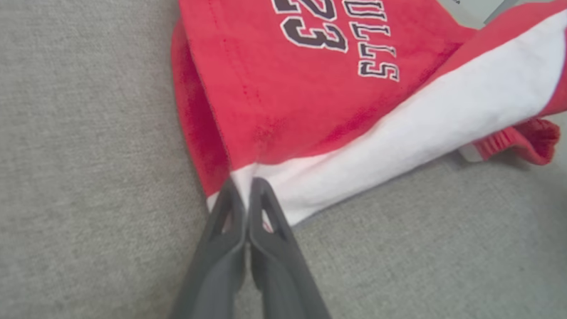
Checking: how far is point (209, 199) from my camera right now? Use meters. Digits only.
0.109
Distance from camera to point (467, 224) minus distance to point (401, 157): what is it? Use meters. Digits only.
0.034
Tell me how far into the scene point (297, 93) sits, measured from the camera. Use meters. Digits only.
0.132
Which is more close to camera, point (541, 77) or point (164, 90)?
point (164, 90)
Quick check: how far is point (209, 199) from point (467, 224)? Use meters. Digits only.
0.127
